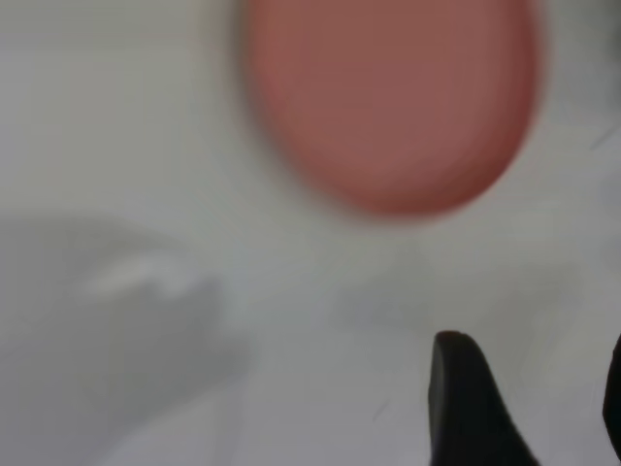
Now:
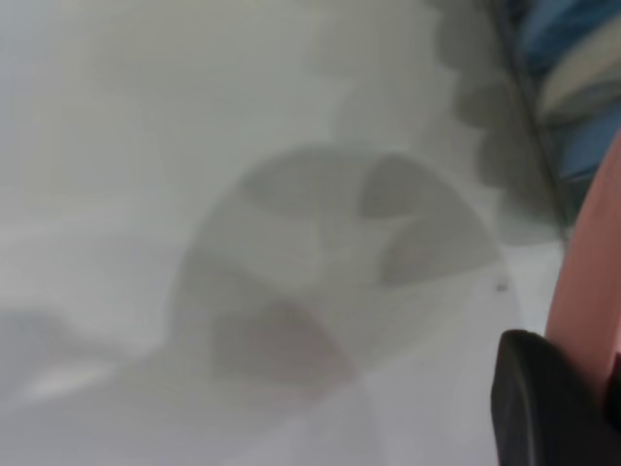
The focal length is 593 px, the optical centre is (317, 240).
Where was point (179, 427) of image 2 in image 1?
[347, 154]
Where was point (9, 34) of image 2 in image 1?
out of view
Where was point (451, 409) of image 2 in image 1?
[521, 224]
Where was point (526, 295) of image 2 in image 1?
[603, 174]
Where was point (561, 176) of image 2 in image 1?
out of view
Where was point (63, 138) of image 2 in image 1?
out of view
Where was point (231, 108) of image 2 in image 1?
out of view
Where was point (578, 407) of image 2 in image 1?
on the gripper
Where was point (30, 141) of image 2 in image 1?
out of view
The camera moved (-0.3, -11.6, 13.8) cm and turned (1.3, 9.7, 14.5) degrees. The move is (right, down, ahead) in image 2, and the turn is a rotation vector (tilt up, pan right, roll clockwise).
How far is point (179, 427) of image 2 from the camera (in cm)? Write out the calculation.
Same point in image 1: (347, 154)
Lens distortion: small
Corrected for the turn = (347, 154) rotated by (-1.3, -9.7, -14.5) degrees = (226, 175)
Disparity in y = 175 - 427 = -252 px
Pixels from centre = 175 - 240 = -65 px
Depth = (focal length * move down - pixels from centre * move ahead) / disparity = (593 * (-11.6) - (-65) * 13.8) / (-252) = (-6878.8 - (-897)) / (-252) = -5981.8 / (-252) = 23.7 cm
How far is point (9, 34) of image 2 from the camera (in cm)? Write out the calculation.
Same point in image 1: out of view, so can't triangulate
Depth ≈ 23.1 cm
